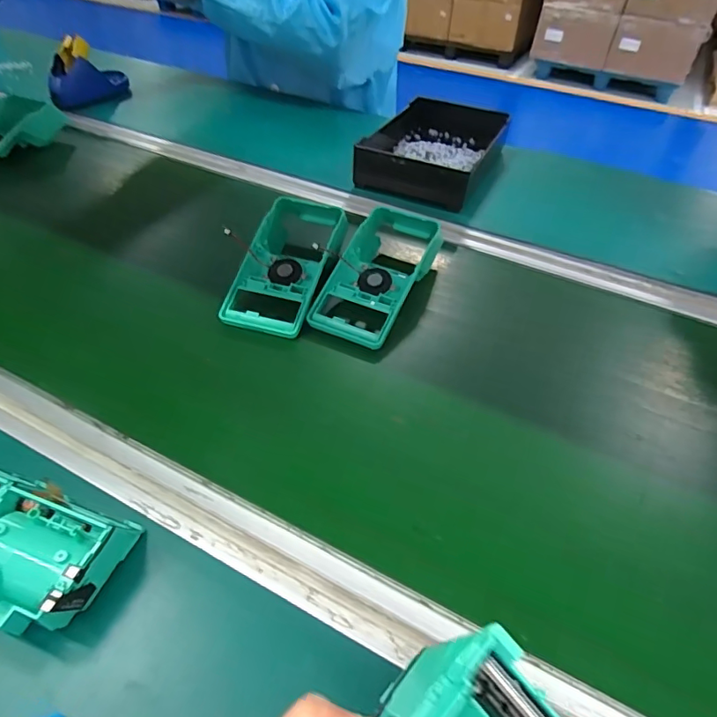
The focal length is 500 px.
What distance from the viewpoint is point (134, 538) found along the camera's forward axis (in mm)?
317

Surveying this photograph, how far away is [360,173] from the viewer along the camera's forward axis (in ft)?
2.19

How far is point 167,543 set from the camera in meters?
0.33

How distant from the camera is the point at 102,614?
30.2 cm

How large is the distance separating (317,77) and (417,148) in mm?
297

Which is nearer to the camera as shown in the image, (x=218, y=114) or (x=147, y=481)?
(x=147, y=481)

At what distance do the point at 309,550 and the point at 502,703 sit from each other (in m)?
0.17

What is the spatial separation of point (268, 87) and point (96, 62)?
0.985 feet

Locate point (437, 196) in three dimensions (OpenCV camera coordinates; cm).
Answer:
(10.3, -21.2, 65.4)

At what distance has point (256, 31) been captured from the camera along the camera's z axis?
2.788ft

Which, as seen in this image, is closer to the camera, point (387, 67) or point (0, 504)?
point (0, 504)

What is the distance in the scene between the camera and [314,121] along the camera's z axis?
95.2cm

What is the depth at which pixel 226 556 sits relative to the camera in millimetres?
323

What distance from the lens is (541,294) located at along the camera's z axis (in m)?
0.76

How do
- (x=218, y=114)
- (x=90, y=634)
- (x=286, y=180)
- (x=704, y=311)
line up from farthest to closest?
(x=218, y=114) > (x=286, y=180) > (x=704, y=311) > (x=90, y=634)

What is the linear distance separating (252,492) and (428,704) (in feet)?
1.95

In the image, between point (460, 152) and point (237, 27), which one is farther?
point (237, 27)

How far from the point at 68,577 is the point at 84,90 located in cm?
86.5

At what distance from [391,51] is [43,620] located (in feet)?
3.49

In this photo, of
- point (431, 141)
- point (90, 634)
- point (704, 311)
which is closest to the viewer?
point (90, 634)

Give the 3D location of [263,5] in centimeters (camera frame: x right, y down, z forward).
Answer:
(-15.6, -58.2, 82.3)

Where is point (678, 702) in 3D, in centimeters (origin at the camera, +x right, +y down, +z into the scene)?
(39.1, 42.0, 60.9)

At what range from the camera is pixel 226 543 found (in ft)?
1.07
